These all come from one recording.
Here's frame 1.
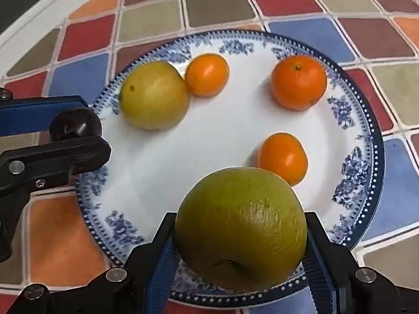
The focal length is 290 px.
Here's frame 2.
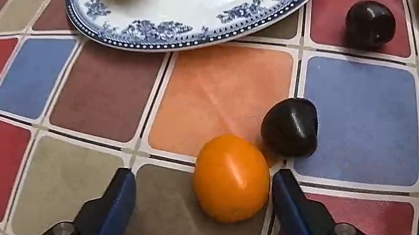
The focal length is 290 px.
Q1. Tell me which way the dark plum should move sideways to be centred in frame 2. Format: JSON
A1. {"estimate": "left"}

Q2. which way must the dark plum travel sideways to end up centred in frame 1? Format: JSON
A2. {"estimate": "right"}

